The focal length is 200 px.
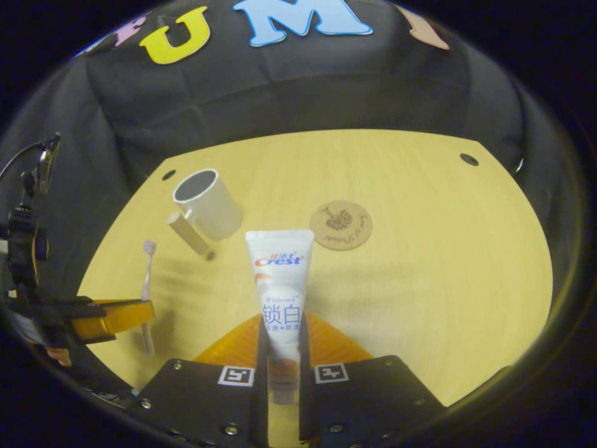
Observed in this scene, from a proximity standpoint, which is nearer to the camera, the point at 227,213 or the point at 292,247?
the point at 292,247

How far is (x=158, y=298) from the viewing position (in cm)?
24.1

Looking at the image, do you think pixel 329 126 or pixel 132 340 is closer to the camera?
pixel 132 340

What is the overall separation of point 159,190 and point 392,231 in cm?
60.9

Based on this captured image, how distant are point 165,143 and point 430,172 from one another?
0.970m

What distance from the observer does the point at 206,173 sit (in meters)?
0.270

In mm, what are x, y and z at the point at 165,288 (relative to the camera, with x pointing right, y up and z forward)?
(-213, -118, 254)

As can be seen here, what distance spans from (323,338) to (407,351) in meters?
0.145

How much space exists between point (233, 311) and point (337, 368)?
19.1 centimetres

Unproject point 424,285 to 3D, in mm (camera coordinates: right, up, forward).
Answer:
(159, -85, 202)

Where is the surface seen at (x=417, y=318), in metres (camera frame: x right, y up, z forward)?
(0.142, -0.121, 0.177)

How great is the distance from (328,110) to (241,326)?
624 millimetres

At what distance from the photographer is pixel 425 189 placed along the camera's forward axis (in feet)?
1.004

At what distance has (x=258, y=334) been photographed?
10.7 centimetres

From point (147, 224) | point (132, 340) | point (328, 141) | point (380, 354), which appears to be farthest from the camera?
point (328, 141)

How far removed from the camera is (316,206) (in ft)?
1.071

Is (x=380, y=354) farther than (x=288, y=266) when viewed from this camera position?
Yes

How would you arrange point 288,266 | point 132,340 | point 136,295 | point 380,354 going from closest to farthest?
point 288,266 < point 380,354 < point 132,340 < point 136,295

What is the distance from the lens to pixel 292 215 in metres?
0.320

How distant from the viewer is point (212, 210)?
0.252 m

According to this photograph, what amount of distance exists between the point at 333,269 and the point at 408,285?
10.1 cm

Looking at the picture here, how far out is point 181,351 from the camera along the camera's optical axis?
17.8 cm

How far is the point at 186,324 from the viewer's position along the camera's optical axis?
0.682 ft
